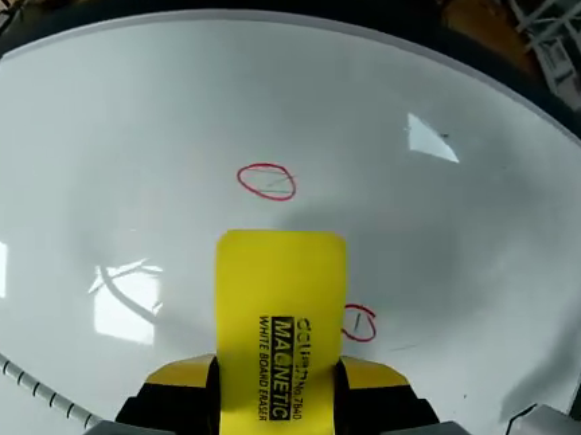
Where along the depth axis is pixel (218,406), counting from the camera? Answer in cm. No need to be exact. 8 cm
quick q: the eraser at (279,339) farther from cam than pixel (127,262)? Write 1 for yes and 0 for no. 0
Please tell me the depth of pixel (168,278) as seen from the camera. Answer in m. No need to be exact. 0.16 m
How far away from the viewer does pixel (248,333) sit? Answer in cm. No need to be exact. 9 cm
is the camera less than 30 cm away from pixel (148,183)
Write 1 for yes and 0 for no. 1
